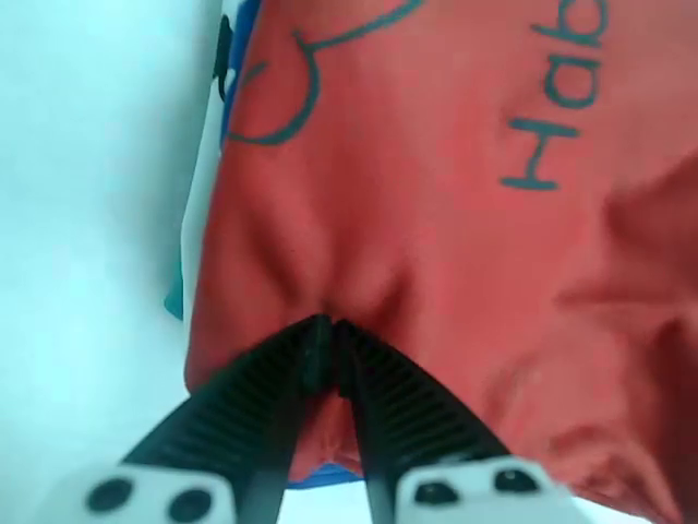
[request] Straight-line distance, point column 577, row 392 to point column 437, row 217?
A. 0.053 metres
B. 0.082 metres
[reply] B.
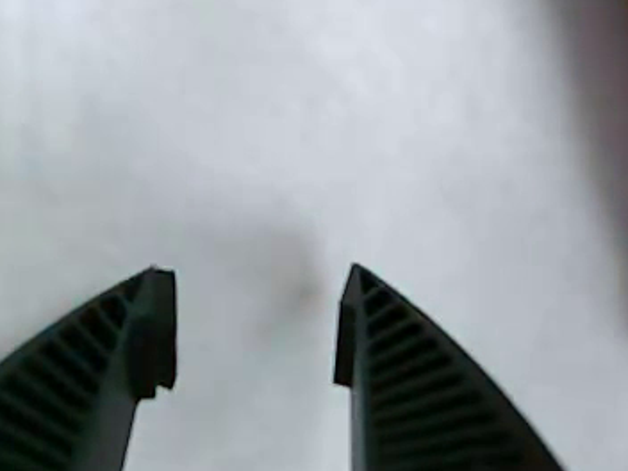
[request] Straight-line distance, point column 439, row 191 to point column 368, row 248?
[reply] 0.018 metres
